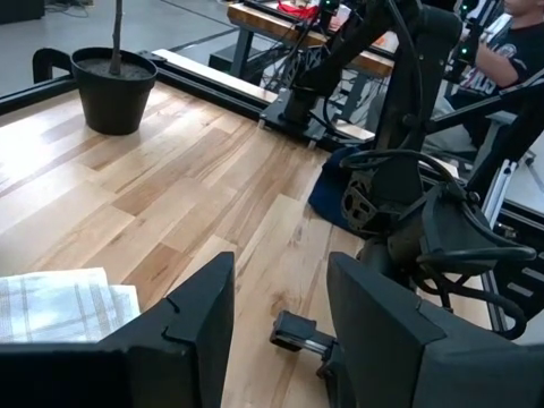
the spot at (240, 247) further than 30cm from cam Yes.
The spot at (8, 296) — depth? About 28.0cm.
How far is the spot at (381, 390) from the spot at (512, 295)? About 83.6cm.
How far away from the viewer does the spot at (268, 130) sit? About 72.6cm.
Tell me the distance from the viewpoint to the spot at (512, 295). About 75.6cm.
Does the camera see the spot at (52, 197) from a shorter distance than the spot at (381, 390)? No.
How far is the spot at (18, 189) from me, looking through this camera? About 41.3cm.
